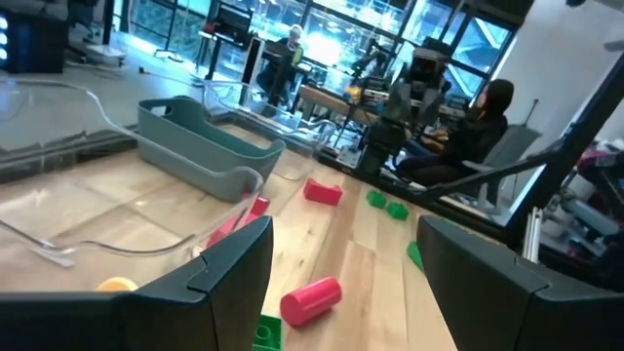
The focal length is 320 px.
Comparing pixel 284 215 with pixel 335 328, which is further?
pixel 284 215

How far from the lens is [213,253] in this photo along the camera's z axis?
77mm

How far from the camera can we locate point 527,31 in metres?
2.823

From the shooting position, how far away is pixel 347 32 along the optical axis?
3.000 m

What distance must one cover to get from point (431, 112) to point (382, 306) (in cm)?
31.6

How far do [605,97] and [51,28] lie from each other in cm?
358.7

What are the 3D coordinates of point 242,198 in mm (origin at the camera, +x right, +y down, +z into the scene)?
(-102, 27, 444)

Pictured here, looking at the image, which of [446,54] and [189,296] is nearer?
[189,296]

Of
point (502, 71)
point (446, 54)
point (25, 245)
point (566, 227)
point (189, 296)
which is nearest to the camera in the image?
point (189, 296)

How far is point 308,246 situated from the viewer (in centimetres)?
41.4

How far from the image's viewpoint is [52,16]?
2.583 metres

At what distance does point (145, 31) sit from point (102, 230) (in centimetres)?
408.1

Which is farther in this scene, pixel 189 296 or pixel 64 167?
pixel 64 167

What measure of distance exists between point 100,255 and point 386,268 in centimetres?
33.5

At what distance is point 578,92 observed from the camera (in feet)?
9.276

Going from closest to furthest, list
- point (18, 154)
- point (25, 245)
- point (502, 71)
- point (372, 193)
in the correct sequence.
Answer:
point (25, 245)
point (18, 154)
point (372, 193)
point (502, 71)

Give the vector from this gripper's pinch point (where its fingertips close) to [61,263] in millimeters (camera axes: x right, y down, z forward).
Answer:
(-217, 50, 146)

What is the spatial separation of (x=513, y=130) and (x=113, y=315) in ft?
6.306

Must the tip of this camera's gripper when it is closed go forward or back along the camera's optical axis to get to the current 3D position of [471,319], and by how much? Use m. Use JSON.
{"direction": "back", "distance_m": 0.037}

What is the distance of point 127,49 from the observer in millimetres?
3602

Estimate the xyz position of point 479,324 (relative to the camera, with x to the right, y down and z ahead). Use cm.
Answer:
(3.7, 3.3, 7.0)

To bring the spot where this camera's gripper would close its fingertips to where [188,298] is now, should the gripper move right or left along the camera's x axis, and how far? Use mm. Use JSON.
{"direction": "left", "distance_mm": 32}

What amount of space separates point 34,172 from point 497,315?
44.2 centimetres

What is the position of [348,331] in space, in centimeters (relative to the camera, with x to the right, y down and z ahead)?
(3.3, 14.7, 30.5)

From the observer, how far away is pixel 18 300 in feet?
0.117

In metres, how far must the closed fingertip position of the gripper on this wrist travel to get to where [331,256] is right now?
0.315

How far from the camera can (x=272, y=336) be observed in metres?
0.250
